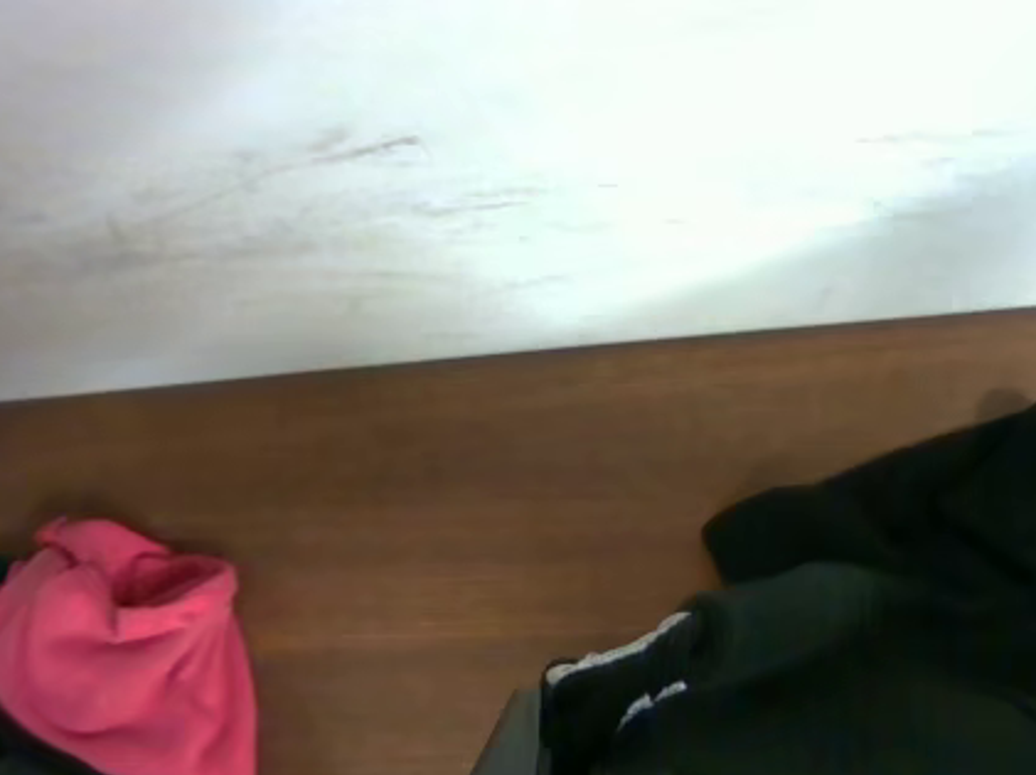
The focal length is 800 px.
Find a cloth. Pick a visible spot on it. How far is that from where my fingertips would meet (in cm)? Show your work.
Where the fingertips would meet: at (572, 727), depth ≈ 9.5 cm
Cloth: at (94, 648), depth ≈ 35.2 cm
Forward = object depth - fingertip depth = 35.2 - 9.5 = 25.7 cm
Right of the fingertips ≈ -21.5 cm
Down from the fingertips ≈ 5.7 cm
Straight-line distance = √(forward² + right² + down²) = √(25.7² + (-21.5)² + 5.7²) = 34.0 cm
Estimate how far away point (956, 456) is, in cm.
36.1
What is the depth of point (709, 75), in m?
0.250
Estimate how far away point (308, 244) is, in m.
0.324
